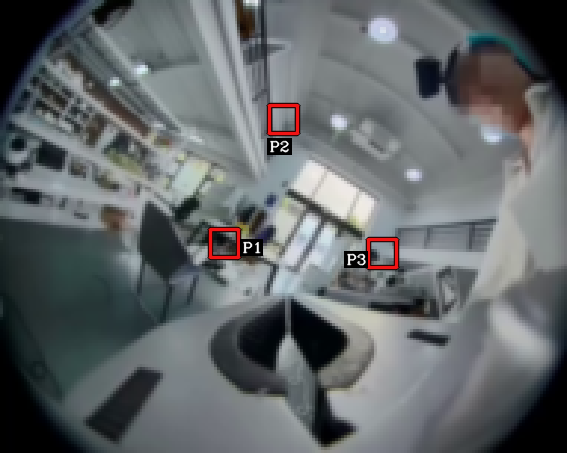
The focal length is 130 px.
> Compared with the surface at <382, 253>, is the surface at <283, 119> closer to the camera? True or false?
True
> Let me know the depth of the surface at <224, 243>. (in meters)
2.72 metres
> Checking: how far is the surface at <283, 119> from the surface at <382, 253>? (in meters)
6.53 metres
